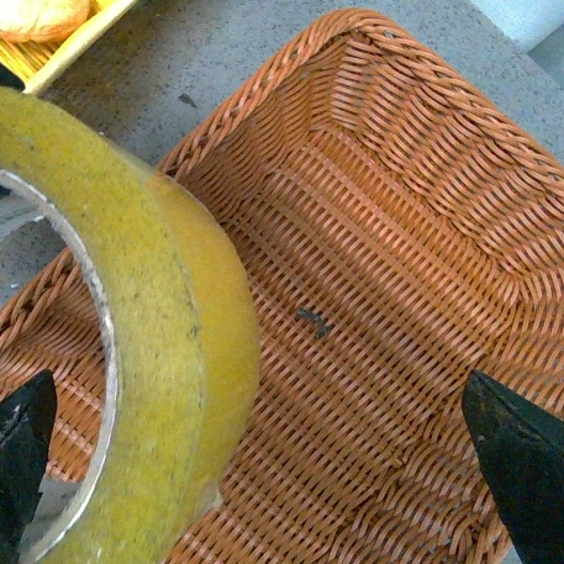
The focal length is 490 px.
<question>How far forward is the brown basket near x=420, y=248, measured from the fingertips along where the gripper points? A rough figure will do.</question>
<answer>8 in</answer>
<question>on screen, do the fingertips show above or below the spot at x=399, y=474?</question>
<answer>above</answer>
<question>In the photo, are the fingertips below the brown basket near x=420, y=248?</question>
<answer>yep</answer>
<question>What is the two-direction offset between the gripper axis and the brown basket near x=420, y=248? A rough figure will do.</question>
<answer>right 5 in / down 3 in</answer>
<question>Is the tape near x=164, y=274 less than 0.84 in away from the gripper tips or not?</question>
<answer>nope</answer>
